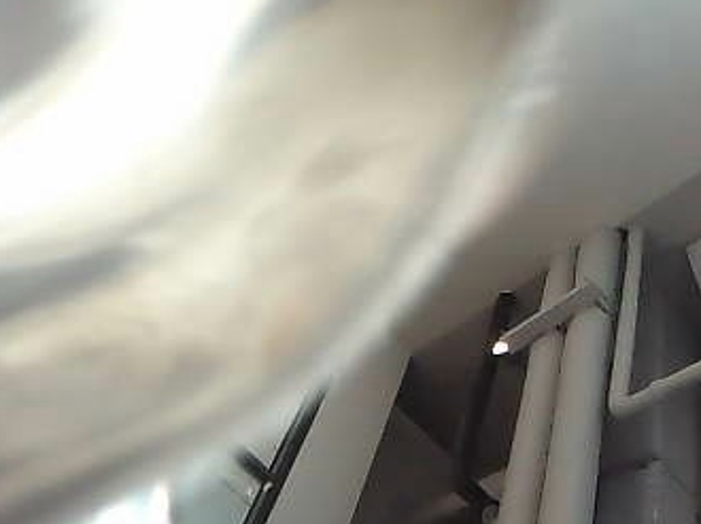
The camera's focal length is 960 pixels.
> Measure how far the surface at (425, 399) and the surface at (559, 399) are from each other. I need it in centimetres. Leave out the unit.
131
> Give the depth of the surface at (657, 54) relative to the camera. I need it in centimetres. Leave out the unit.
374
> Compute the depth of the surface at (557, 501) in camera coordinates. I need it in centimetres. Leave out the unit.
323
